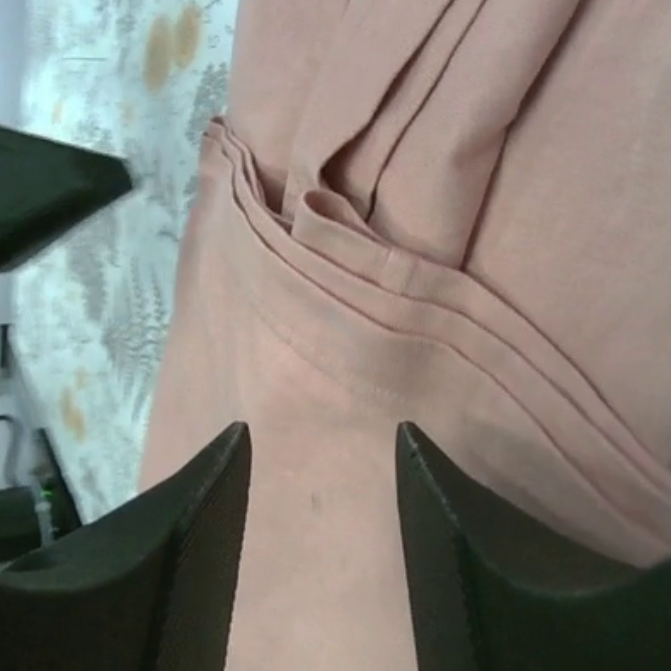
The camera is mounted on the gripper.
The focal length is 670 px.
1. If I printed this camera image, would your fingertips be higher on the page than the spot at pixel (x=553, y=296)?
No.
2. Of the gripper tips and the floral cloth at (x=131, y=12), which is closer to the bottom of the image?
The gripper tips.
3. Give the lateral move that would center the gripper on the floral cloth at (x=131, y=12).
Left: 11.2 cm.
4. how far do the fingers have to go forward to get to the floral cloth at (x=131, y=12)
31.2 cm.
